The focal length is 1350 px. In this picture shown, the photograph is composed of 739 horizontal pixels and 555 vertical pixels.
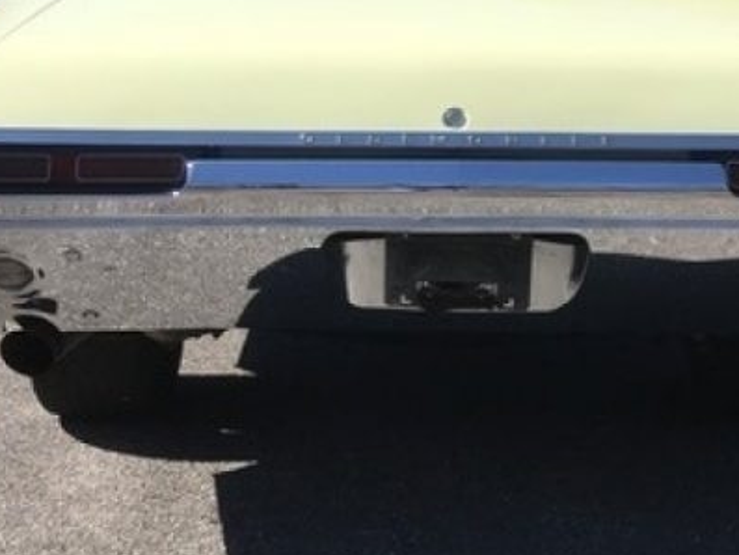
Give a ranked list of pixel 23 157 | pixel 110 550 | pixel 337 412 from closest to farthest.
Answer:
pixel 23 157 < pixel 110 550 < pixel 337 412

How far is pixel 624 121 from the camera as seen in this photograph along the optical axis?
2.40 m

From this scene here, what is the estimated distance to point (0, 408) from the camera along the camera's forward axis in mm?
3786

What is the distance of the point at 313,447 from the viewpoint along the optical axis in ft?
11.4

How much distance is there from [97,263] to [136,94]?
0.32m

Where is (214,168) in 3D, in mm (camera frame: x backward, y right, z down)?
(-2418, -273, -195)

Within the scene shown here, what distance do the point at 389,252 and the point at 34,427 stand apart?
1518 mm

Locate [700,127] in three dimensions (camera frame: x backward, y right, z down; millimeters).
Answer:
(-2393, 597, -269)

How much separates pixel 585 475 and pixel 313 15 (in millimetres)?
1340

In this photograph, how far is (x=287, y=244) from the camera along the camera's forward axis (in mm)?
2462

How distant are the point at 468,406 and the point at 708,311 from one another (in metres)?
1.27

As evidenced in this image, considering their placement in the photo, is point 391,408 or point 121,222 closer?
point 121,222

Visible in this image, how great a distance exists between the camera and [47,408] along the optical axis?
3566mm

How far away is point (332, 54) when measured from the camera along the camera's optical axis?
2.49 m

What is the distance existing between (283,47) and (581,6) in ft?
2.21

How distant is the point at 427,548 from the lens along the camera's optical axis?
2915 mm

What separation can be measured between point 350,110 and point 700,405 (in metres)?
1.65

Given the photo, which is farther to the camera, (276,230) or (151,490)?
(151,490)

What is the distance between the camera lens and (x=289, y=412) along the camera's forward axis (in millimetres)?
3739

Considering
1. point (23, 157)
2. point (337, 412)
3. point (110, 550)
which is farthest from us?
point (337, 412)

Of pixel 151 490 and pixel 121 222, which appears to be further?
pixel 151 490

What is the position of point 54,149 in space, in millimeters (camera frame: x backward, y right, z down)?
(-2420, -554, -227)

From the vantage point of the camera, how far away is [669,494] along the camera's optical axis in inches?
125
